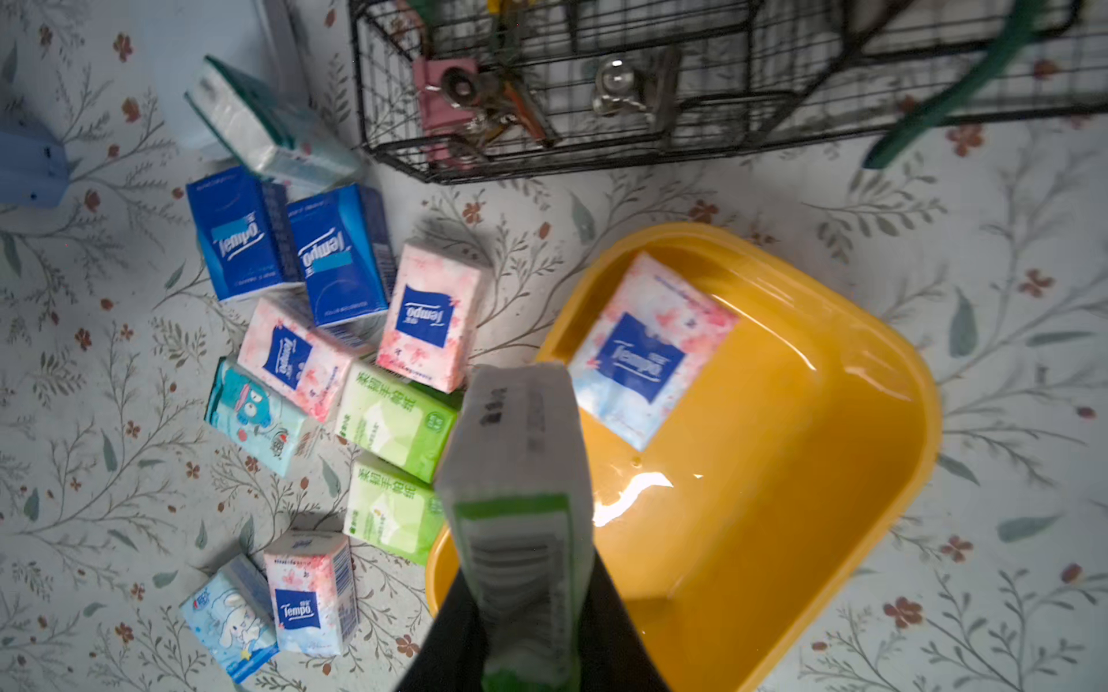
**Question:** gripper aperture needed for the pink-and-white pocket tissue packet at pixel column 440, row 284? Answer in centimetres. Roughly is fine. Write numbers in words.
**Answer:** Five centimetres.

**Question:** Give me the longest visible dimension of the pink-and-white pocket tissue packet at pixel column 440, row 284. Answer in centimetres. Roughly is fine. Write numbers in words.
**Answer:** Seven centimetres.

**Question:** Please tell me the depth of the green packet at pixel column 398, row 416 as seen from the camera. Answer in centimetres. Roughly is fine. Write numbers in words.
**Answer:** Twenty-five centimetres.

